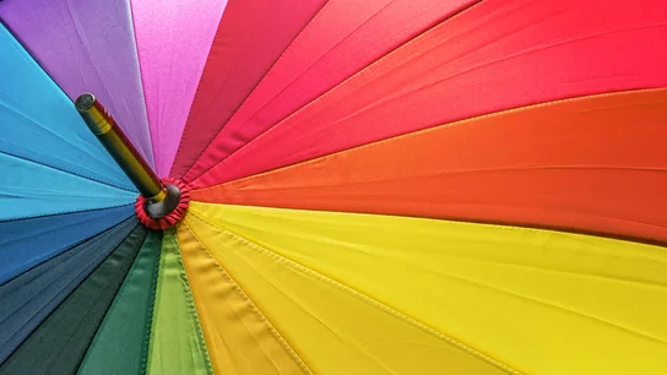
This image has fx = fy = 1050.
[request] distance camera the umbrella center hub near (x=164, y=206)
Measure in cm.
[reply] That's 56 centimetres.
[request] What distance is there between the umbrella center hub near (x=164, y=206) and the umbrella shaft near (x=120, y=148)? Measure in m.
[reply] Estimated: 0.04 metres.
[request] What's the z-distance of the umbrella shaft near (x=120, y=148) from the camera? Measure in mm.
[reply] It's 533 millimetres away.
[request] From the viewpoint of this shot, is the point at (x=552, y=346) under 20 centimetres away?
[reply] No.
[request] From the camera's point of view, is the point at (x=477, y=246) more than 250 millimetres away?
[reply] Yes.
